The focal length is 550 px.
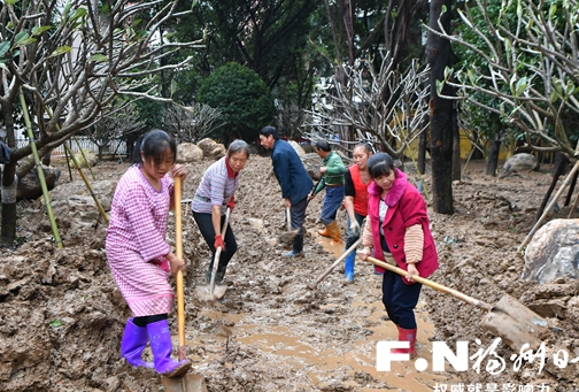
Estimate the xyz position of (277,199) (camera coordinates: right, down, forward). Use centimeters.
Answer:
(-25, 7, 1150)

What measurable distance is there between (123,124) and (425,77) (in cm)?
1242

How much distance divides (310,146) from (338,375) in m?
19.7

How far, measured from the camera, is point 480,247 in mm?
6192

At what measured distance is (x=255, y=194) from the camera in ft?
40.9

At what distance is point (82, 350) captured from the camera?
356cm

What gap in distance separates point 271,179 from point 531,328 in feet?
35.4

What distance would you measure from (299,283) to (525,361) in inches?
117

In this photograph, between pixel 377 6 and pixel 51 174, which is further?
pixel 377 6

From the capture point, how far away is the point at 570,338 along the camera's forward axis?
3.30m

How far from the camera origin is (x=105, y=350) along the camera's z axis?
3679mm

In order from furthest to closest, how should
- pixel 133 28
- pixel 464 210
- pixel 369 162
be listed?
1. pixel 464 210
2. pixel 133 28
3. pixel 369 162

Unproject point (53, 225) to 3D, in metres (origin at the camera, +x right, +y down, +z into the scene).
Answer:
(-2.19, 0.28, 5.04)

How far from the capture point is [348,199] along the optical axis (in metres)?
5.68

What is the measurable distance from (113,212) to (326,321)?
228cm

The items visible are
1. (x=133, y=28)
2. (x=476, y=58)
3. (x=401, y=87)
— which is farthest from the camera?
(x=401, y=87)

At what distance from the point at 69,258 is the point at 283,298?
2.06 m

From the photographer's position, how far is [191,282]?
18.9 ft

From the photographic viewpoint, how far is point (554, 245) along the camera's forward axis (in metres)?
4.43

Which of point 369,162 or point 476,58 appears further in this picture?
point 476,58

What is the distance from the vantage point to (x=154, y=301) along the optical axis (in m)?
3.20

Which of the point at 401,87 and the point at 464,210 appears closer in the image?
the point at 464,210

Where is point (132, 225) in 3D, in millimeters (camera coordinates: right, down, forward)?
(-922, 175, 3204)
